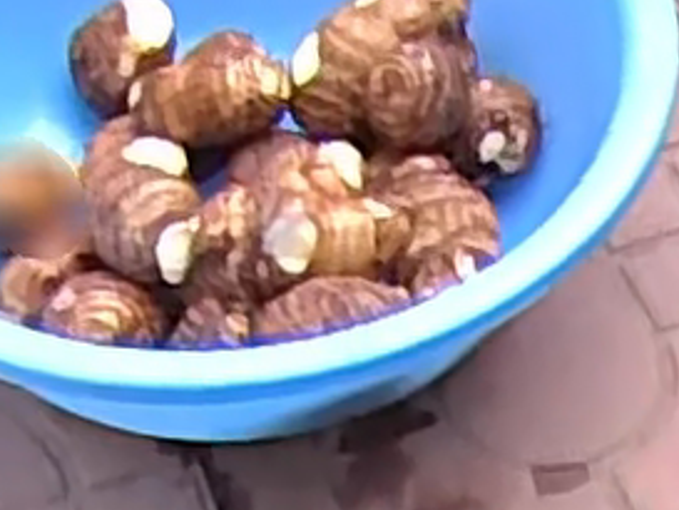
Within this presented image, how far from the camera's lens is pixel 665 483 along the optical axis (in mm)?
655

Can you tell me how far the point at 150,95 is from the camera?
737 millimetres

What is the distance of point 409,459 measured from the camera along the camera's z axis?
2.213ft

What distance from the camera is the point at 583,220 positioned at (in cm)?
59.0

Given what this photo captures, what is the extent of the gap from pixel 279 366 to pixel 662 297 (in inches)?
9.00

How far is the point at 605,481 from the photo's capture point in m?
0.659

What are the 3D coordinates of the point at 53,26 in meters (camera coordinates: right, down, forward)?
(-0.140, -0.112, 0.819)

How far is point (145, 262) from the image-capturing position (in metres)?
0.663

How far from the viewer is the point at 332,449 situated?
0.678 m

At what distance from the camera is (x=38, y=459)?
677 mm

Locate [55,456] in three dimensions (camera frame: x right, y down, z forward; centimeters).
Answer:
(-11.5, 8.2, 67.7)

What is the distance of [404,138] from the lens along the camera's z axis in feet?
2.332

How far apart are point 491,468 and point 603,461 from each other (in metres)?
0.045

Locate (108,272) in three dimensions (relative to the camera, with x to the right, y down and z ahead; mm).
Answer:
(-92, 7, 668)

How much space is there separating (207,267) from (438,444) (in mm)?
121
